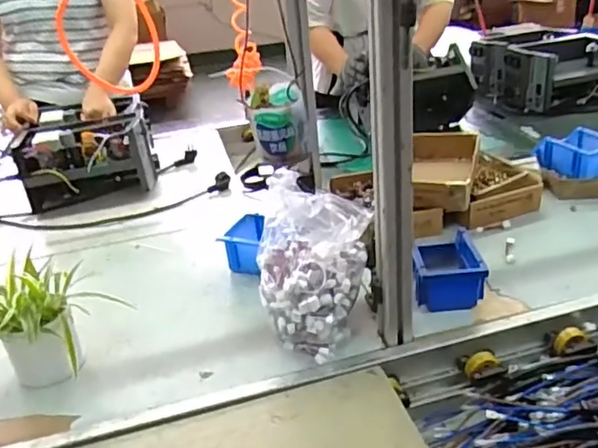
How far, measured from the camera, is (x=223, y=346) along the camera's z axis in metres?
0.87

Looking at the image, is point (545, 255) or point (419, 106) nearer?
point (545, 255)

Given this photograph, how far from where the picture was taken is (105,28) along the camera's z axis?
1586 millimetres

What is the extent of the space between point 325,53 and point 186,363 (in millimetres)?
1128

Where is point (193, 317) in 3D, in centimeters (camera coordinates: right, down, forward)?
(-16.4, 14.6, 92.7)

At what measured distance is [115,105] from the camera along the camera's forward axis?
152.8 cm

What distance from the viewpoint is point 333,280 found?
31.18 inches

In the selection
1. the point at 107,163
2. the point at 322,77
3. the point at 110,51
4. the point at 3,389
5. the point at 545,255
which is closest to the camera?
the point at 3,389

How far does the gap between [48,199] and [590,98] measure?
1.43 m

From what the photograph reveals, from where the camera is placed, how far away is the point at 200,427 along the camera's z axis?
74.4cm

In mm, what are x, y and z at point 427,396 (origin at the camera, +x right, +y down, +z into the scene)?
(179, 241, 816)

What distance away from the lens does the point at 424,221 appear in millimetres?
1060

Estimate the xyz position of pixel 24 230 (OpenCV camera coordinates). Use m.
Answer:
(-0.614, 0.015, 1.351)

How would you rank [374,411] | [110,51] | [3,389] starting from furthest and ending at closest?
[110,51]
[3,389]
[374,411]

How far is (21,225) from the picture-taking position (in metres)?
1.35

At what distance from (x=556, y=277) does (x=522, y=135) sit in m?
0.67

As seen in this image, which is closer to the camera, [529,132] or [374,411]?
[374,411]

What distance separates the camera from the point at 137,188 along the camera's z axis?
4.621ft

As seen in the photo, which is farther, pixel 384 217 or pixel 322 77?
pixel 322 77

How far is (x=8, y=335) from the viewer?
2.610 ft

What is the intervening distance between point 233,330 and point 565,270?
0.55m

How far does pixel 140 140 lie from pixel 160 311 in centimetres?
56.8

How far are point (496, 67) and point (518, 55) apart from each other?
0.525 feet
